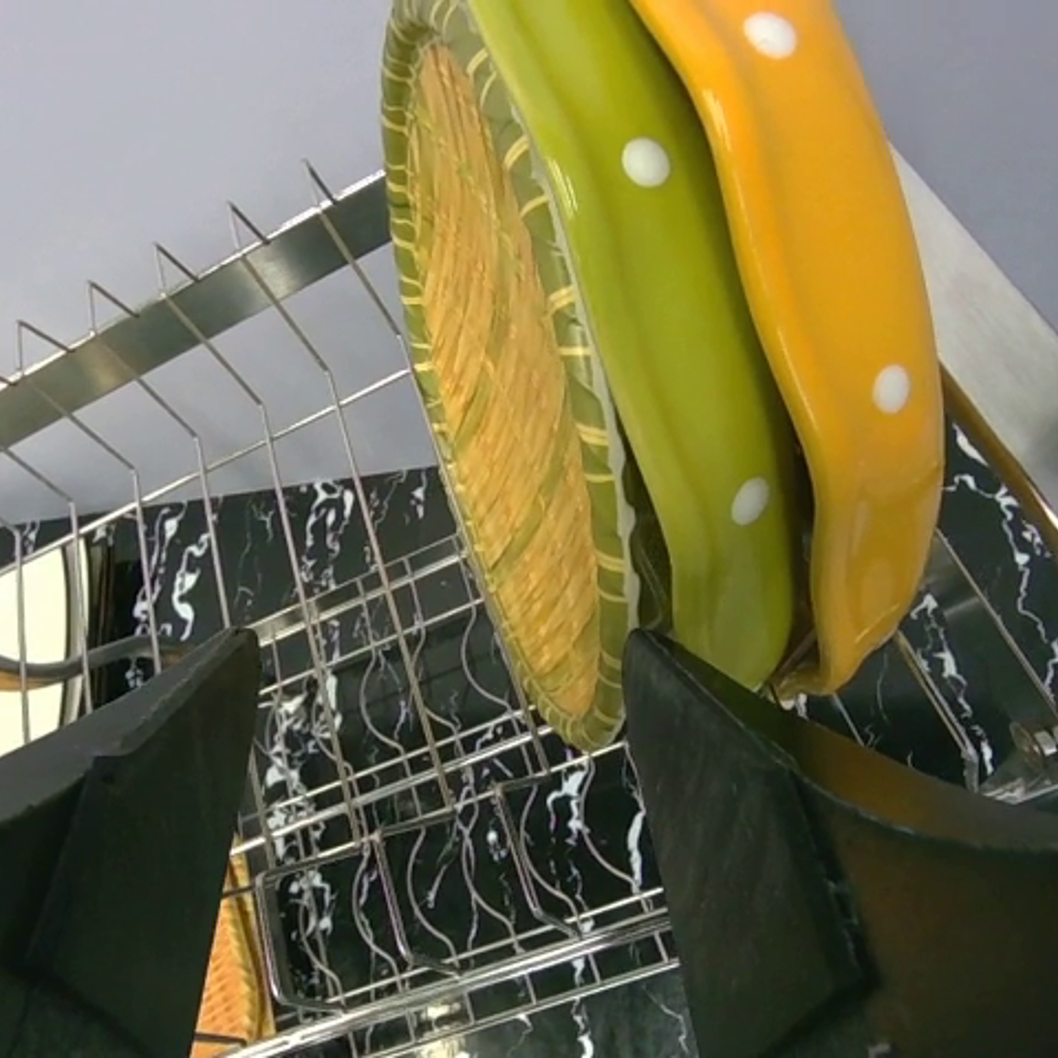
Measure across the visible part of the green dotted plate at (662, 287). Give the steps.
True size ≈ 2.1 cm
Opposite edges: (601, 349), (743, 303)
Size in the image = √((743 - 601)² + (349 - 303)²) = 149 px
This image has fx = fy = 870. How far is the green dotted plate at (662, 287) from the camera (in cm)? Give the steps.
Distance = focal length × true size / size in the image = 870 × 2.1 / 149 = 12.3 cm
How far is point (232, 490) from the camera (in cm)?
75.9
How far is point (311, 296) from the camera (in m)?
0.51
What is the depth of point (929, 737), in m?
0.49
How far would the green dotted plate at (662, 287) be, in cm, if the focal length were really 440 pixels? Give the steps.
Distance = focal length × true size / size in the image = 440 × 2.1 / 149 = 6.2 cm
